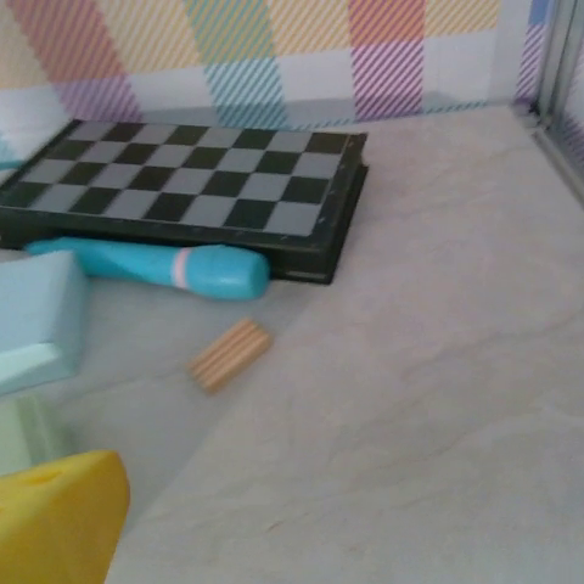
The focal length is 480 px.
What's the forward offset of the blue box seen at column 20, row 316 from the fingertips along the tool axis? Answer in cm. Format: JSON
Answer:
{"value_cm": 24.3}
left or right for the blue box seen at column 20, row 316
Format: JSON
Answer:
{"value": "left"}
